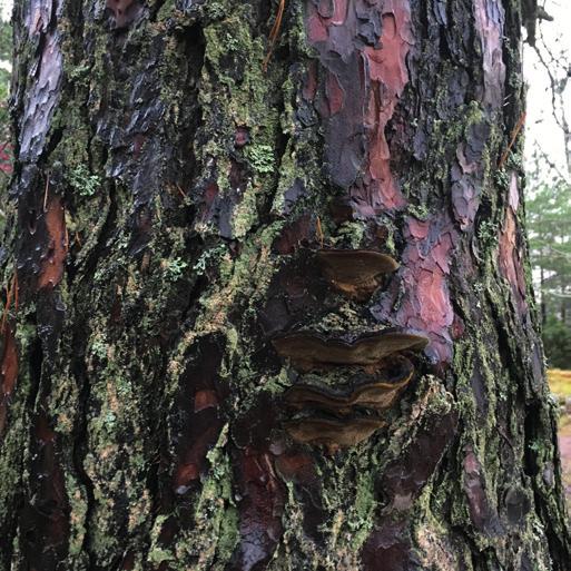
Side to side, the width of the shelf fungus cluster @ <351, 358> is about 5.6 inches.
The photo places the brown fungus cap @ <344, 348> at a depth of 33.4 inches.
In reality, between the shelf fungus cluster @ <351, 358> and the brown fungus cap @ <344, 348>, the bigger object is the shelf fungus cluster.
